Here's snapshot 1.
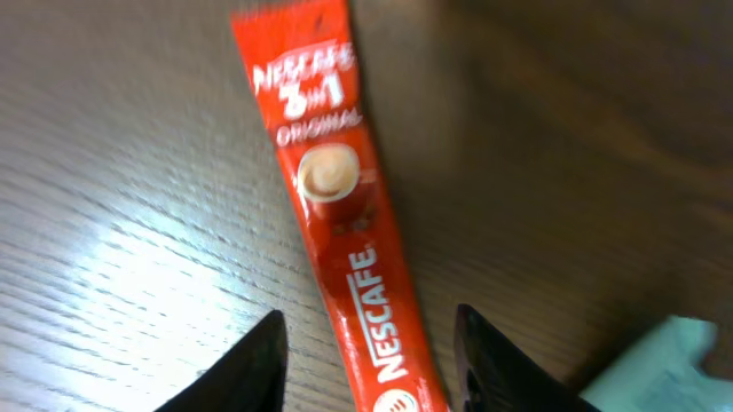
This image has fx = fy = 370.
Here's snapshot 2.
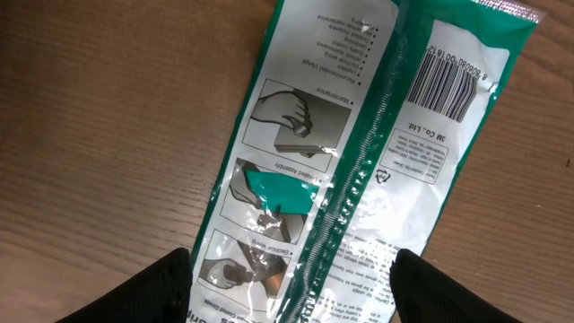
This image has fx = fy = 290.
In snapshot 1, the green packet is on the right.
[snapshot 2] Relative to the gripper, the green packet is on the right.
